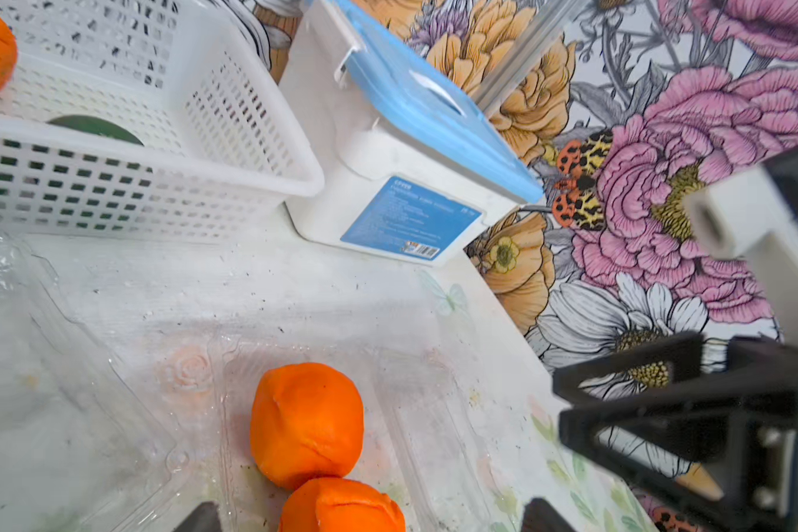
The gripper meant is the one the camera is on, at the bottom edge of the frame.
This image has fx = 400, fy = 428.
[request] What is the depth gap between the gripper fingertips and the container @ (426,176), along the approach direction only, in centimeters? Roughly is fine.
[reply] 37 centimeters
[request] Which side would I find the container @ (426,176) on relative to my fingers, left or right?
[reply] Right
